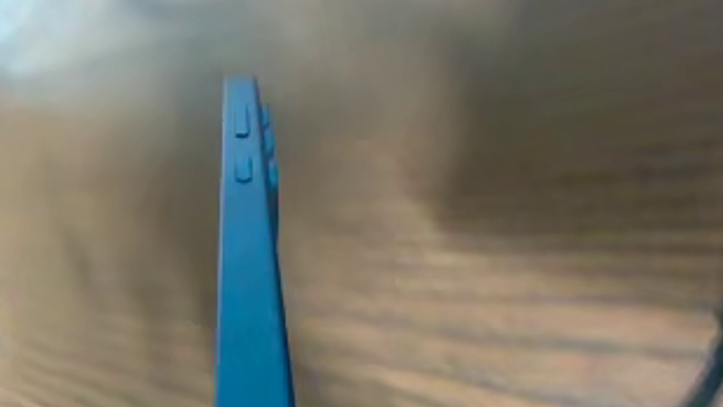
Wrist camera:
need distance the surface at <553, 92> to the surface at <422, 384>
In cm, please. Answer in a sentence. Taking depth into account, the surface at <553, 92> and the surface at <422, 384> are 9.5 centimetres apart.
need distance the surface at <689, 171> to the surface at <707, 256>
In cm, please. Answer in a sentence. Taking depth into account, the surface at <689, 171> and the surface at <707, 256> are 2.1 centimetres apart.
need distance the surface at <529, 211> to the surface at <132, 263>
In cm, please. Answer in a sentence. Taking depth into account, the surface at <529, 211> and the surface at <132, 263> are 21.7 centimetres apart.
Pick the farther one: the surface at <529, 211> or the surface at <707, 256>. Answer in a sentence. Comparing the surface at <529, 211> with the surface at <707, 256>, the object at greater depth is the surface at <529, 211>.
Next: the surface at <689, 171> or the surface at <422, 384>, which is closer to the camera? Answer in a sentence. Depth-wise, of the surface at <689, 171> and the surface at <422, 384>, the nearer is the surface at <689, 171>.
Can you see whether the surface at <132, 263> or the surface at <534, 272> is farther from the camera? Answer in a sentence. Of the surface at <132, 263> and the surface at <534, 272>, the one sitting further away is the surface at <132, 263>.
